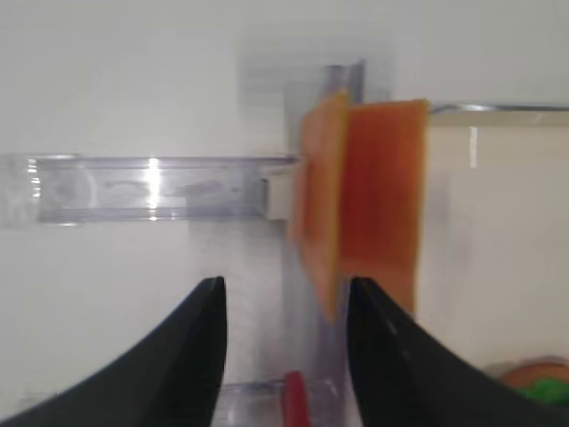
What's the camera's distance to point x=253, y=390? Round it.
0.26 m.
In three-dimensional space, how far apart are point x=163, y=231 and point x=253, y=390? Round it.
About 0.11 m.
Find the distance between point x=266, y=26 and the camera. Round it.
That's 0.24 m.
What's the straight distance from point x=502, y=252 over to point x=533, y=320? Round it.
0.05 m or so.
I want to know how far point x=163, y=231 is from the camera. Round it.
Looks like 0.24 m.
